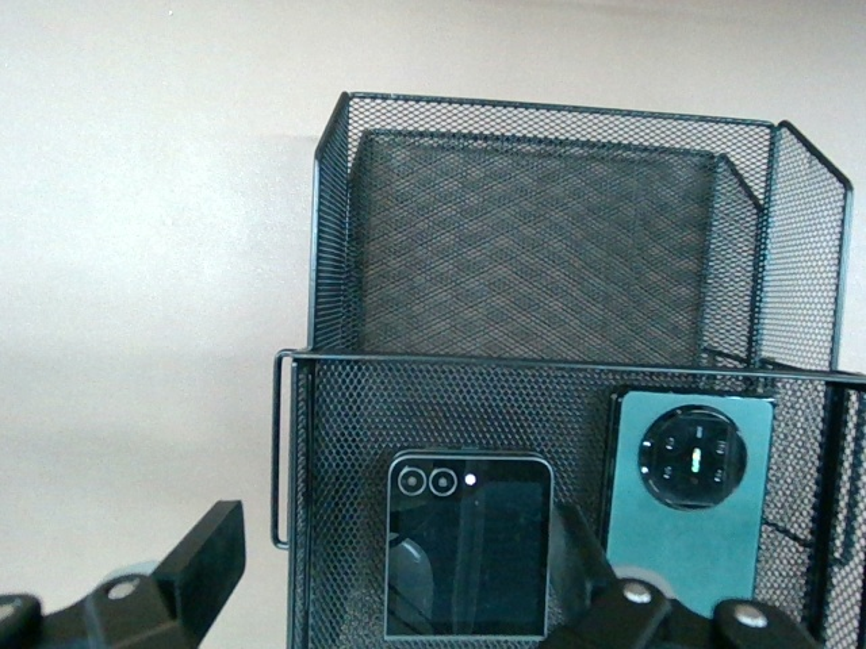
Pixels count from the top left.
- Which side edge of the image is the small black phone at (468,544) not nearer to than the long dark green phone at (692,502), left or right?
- Right.
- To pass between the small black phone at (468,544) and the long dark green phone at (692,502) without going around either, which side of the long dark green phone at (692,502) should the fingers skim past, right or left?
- Left.
